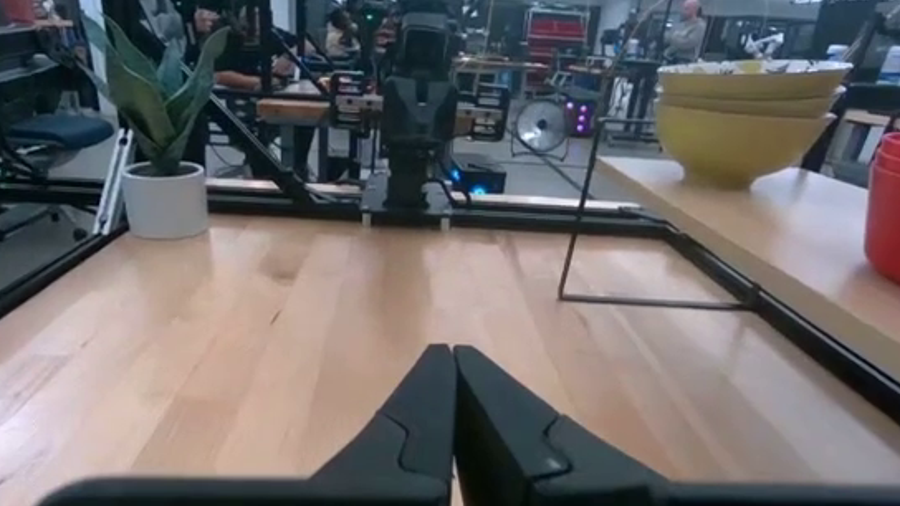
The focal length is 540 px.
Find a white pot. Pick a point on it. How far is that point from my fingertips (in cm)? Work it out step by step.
Where the fingertips would meet: pixel (449, 382), depth ≈ 10.9 cm
White pot: pixel (166, 199), depth ≈ 63.6 cm
Forward = object depth - fingertip depth = 63.6 - 10.9 = 52.7 cm
Right of the fingertips ≈ -28.6 cm
Down from the fingertips ≈ -12.9 cm
Straight-line distance = √(forward² + right² + down²) = √(52.7² + (-28.6)² + (-12.9)²) = 61.3 cm
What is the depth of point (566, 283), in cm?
62.2
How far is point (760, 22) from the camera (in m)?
4.078
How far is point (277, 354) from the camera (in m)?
0.457
